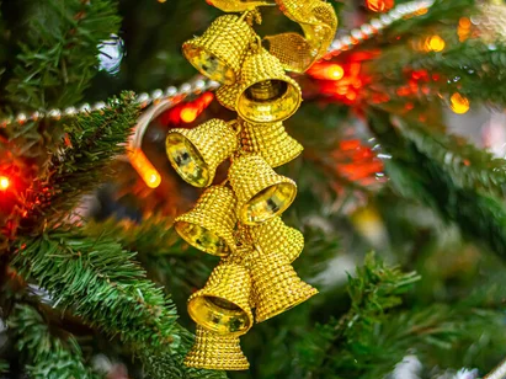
Q: Judging by the image, how wide do you think the golden bell ornament seen at (266, 90) is? A rough figure will do. Reply in plain English.
A: 35 mm wide.
Q: Could you estimate how far the golden bell ornament seen at (266, 90) is from the camera? A rough figure will do. Reply in plain English.
A: Its depth is about 543 mm.
